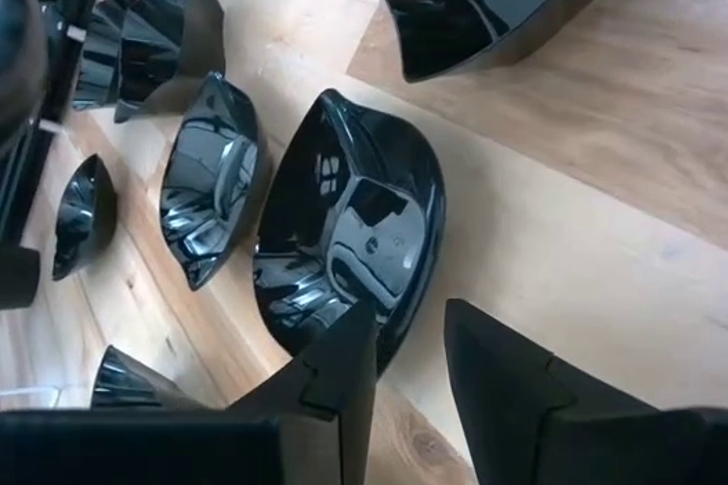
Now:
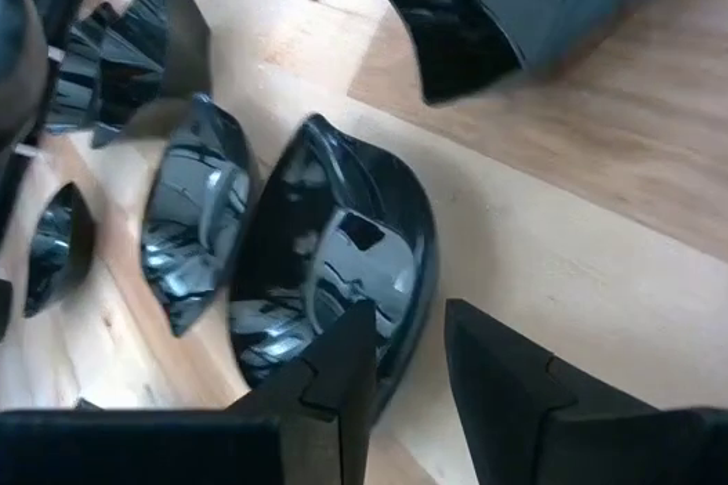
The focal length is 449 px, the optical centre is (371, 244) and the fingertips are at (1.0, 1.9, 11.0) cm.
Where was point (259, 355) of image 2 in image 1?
[288, 304]
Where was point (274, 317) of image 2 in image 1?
[298, 272]
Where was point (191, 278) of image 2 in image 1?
[209, 239]
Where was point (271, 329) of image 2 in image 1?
[297, 282]
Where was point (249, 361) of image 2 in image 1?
[278, 310]
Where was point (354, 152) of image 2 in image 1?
[363, 122]
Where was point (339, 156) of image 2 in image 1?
[350, 126]
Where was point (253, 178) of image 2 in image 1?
[261, 150]
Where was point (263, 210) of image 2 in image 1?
[282, 175]
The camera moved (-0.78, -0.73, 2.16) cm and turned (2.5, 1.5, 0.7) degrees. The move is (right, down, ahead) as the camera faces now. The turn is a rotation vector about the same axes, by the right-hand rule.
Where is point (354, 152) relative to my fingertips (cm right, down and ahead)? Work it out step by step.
In image 1: (363, 122)
Lens distortion: small
Corrected for the turn = (363, 122) rotated by (-2.5, -1.5, -0.7) degrees = (350, 143)
Disparity in y = 143 - 152 = -9 px, too small to triangulate
Estimated depth ≈ 14.8 cm
Right of the camera = (x - centre x) * depth / focal length = (354 - 371) * 14.8 / 449 = -0.6 cm
Down from the camera = (y - centre y) * depth / focal length = (152 - 244) * 14.8 / 449 = -3.0 cm
From the fingertips = (right, down, depth) - fingertips = (-0.6, -3.0, 14.8) - (1.0, 1.9, 11.0) = (-1.6, -4.9, 3.8) cm
Between the fingers? no
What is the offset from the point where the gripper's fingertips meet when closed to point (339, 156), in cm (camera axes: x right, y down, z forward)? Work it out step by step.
In image 1: (350, 126)
Lens distortion: small
Corrected for the turn = (350, 126) rotated by (-2.5, -1.5, -0.7) degrees = (337, 147)
Disparity in y = 147 - 156 = -9 px, too small to triangulate
Estimated depth ≈ 15.0 cm
Right of the camera = (x - centre x) * depth / focal length = (339 - 371) * 15.0 / 449 = -1.1 cm
Down from the camera = (y - centre y) * depth / focal length = (156 - 244) * 15.0 / 449 = -2.9 cm
From the fingertips = (right, down, depth) - fingertips = (-1.1, -2.9, 15.0) - (1.0, 1.9, 11.0) = (-2.1, -4.8, 4.0) cm
Between the fingers? no
